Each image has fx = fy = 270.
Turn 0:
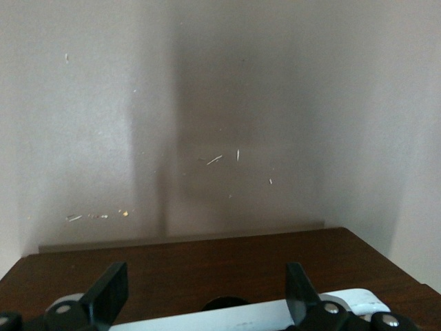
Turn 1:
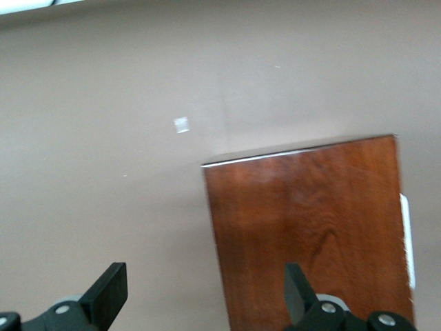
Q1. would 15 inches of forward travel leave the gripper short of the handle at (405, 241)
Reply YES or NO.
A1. NO

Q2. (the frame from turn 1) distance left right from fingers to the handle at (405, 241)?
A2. Right 10.1 inches

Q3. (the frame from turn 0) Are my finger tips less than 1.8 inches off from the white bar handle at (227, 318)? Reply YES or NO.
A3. YES

